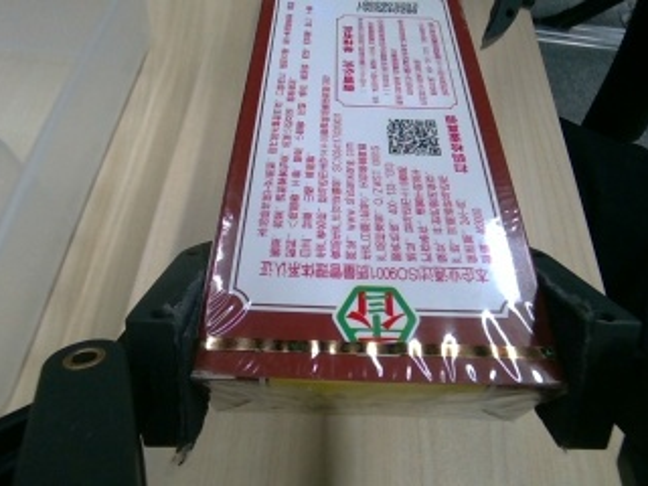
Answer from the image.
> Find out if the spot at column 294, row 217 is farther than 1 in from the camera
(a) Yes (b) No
a
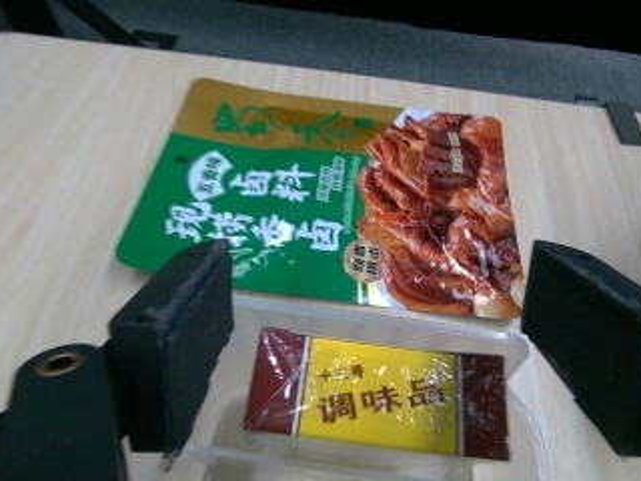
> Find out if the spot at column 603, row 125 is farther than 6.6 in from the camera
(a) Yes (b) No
a
